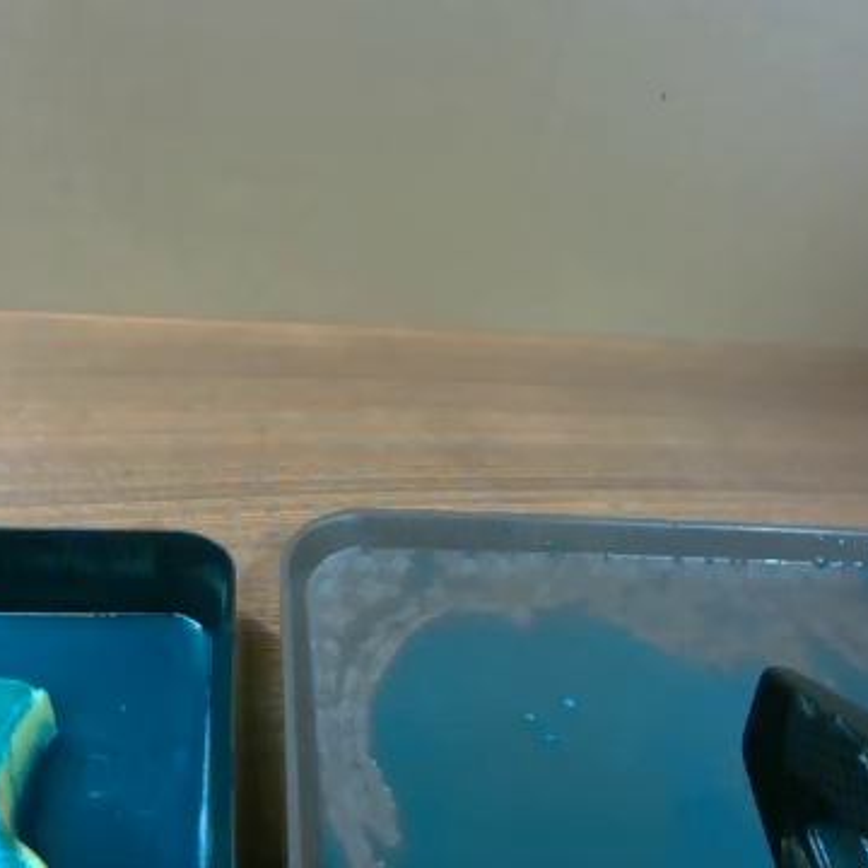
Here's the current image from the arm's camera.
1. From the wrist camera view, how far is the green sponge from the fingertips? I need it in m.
0.196 metres
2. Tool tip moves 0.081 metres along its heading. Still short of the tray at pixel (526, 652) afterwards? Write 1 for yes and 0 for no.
1
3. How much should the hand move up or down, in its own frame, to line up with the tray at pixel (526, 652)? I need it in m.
down: 0.163 metres
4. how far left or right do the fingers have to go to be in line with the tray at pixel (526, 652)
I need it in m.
right: 0.073 metres
